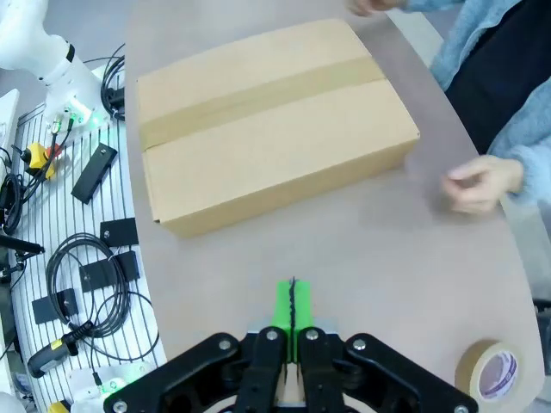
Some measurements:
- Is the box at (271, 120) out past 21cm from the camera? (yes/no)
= yes
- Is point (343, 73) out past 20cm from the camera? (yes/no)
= yes
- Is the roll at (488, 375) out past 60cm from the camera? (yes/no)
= no
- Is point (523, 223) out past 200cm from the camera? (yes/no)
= no
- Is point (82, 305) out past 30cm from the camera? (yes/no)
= yes
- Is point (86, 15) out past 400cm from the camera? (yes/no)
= no
